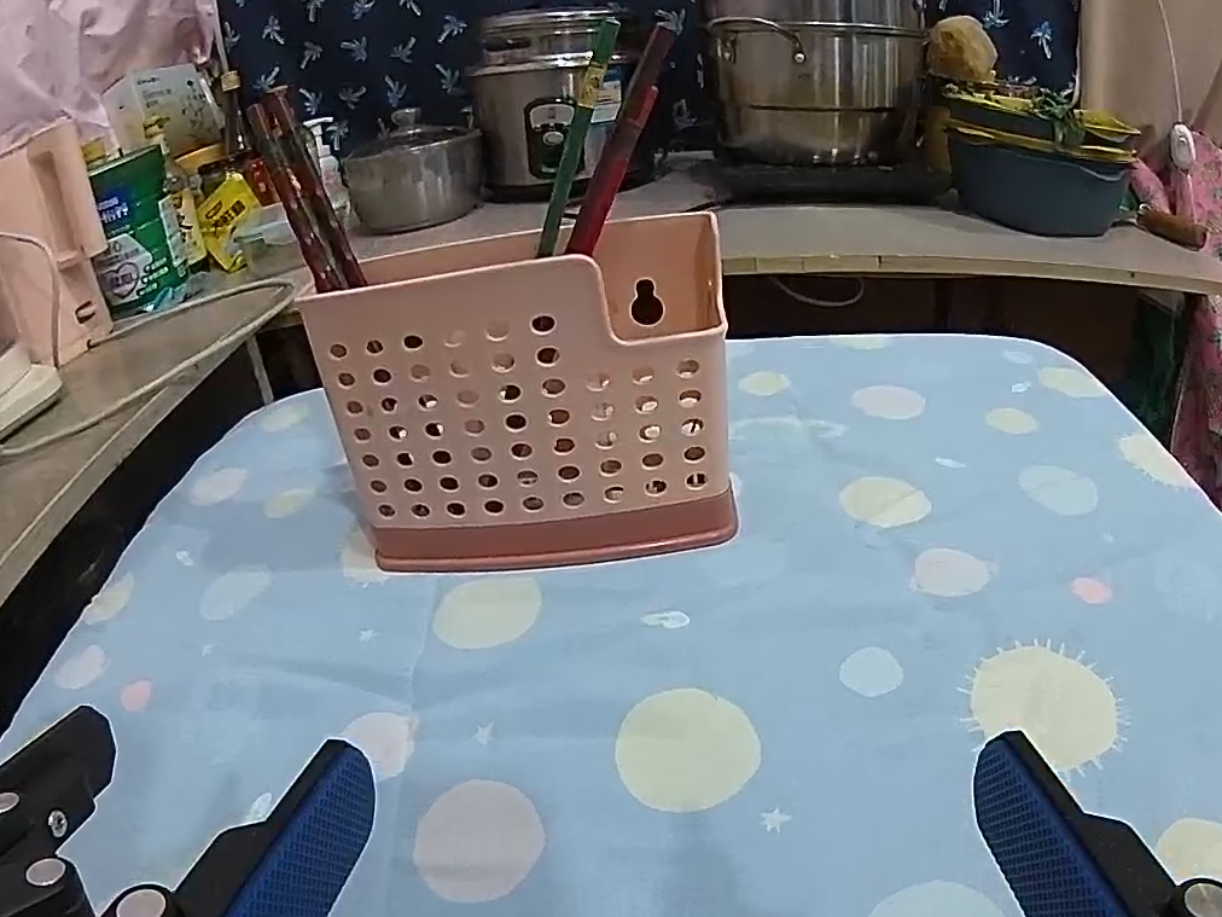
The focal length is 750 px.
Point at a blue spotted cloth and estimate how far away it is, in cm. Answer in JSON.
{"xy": [359, 13], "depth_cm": 92.9}
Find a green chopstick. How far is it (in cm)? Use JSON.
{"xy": [581, 128], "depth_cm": 26.5}
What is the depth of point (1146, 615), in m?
0.292
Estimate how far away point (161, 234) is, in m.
0.684
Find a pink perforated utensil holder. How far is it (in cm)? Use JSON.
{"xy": [527, 412], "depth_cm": 31.4}
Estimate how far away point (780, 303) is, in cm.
74.8
